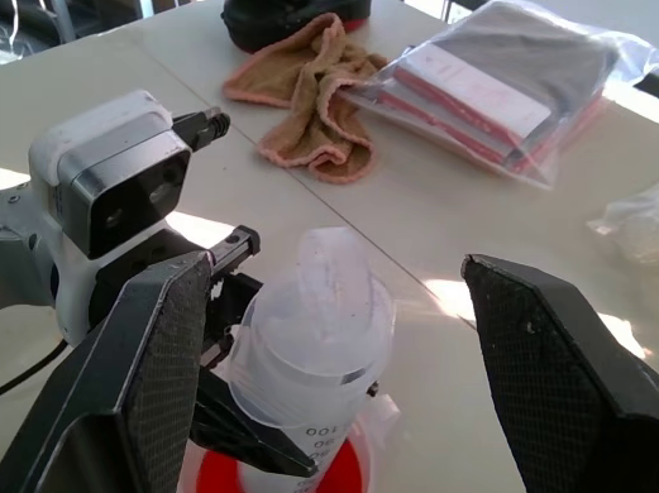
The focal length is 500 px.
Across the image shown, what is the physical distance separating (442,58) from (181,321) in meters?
0.537

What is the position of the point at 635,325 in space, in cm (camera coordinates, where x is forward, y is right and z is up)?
(41.2, 24.3, -6.3)

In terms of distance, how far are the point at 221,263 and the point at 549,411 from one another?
0.149 m

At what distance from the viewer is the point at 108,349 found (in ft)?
0.210

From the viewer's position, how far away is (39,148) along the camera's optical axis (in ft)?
0.471

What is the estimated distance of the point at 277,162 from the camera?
52.0cm

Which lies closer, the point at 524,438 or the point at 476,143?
the point at 524,438

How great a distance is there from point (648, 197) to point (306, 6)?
459mm

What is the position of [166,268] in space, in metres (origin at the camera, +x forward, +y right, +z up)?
(0.086, -0.028, -0.004)

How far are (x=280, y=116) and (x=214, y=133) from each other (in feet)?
1.344

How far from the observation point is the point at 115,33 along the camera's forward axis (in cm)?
69.8

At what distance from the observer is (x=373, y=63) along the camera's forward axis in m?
0.624

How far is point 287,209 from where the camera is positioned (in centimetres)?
48.8

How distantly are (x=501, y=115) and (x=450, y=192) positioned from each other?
0.090 meters

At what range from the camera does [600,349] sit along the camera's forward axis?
0.066 meters

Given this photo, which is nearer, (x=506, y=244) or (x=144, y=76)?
(x=506, y=244)

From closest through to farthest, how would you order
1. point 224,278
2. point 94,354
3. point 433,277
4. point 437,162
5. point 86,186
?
point 94,354 < point 86,186 < point 224,278 < point 433,277 < point 437,162

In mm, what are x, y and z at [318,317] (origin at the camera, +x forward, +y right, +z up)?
(151, -4, -21)

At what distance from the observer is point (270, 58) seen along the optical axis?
2.143 feet

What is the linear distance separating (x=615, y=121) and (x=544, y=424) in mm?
621

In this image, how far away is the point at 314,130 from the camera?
0.548 metres

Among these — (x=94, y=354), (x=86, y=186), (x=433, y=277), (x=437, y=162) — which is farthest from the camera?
(x=437, y=162)
